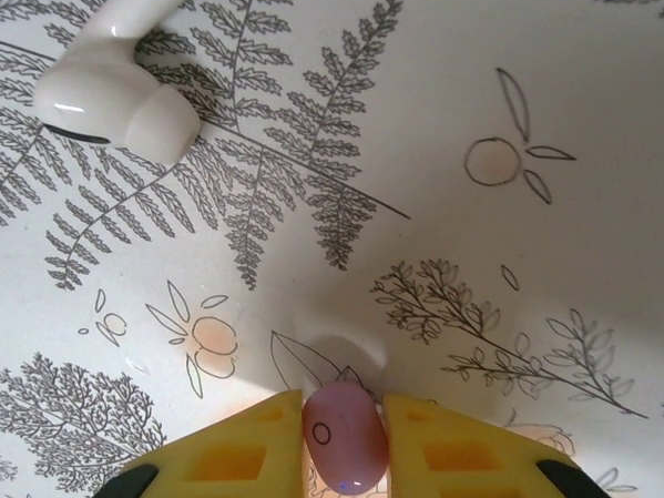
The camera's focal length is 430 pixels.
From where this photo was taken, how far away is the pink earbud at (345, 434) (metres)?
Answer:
0.084 metres
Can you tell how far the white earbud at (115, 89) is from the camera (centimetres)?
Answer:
6.4 centimetres
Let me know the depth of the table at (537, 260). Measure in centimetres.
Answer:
7.4 centimetres
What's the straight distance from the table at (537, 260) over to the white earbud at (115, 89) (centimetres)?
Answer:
7.3 centimetres
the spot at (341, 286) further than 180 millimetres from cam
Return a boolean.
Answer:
False
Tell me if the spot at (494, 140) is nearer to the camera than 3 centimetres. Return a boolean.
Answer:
False
